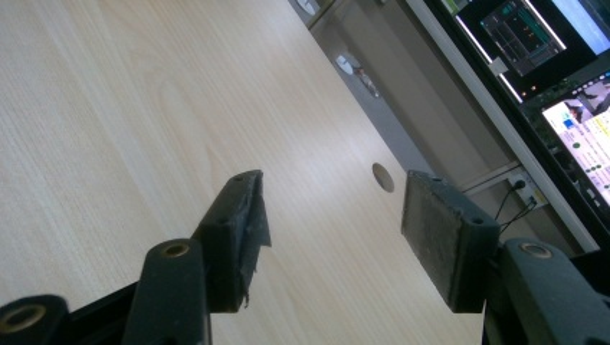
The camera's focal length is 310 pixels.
the pale wooden table at (130, 122) to the spot at pixel (446, 121) straight line ... 1717 mm
the spot at pixel (41, 151) to the spot at pixel (511, 75) straight line ... 1450 mm
the spot at pixel (317, 29) to the spot at pixel (494, 150) straight line ... 1270 mm
the spot at pixel (85, 128) to the spot at pixel (333, 81) straight line ... 383 mm
camera range to the pale wooden table at (130, 122) ... 225 mm
the spot at pixel (85, 128) vs the spot at pixel (317, 29) farther ... The spot at pixel (317, 29)
the spot at pixel (511, 75) vs the spot at pixel (41, 151) nearer ... The spot at pixel (41, 151)
